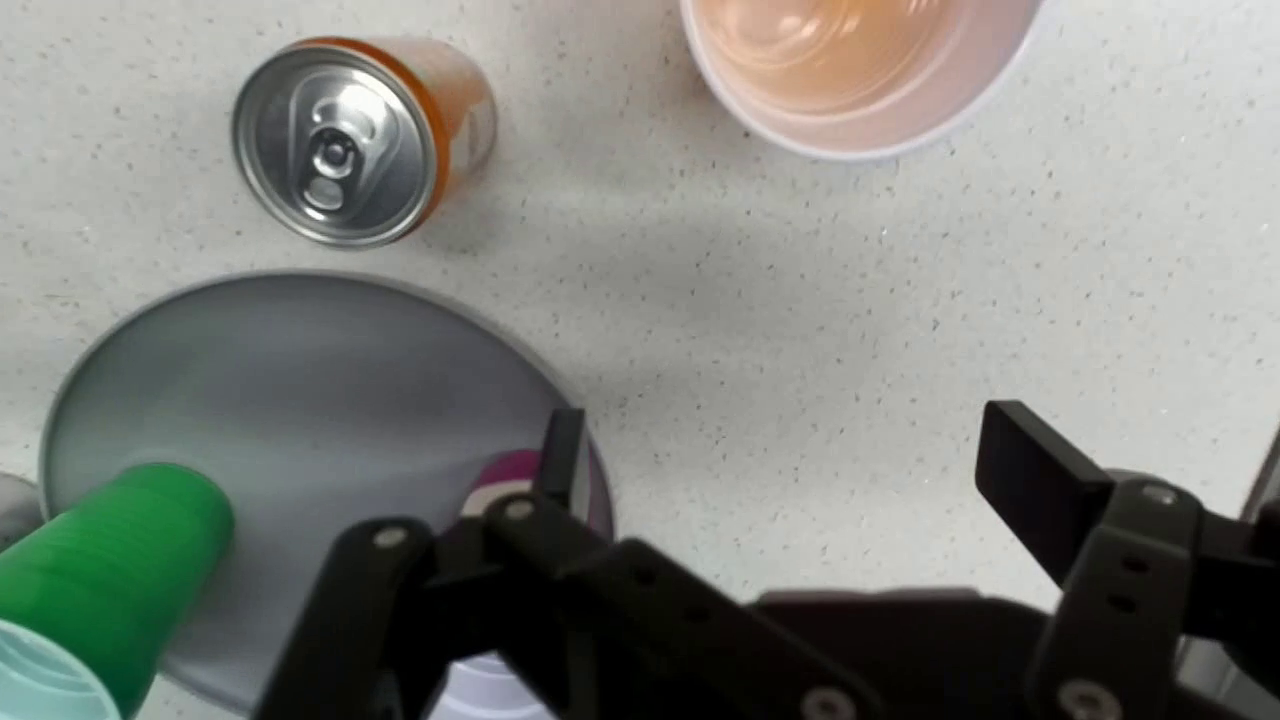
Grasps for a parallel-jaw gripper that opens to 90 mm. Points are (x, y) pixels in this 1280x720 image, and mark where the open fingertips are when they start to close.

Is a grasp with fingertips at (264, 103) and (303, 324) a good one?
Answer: No

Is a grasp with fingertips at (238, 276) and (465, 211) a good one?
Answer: No

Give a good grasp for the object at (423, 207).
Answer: [[310, 4], [424, 256]]

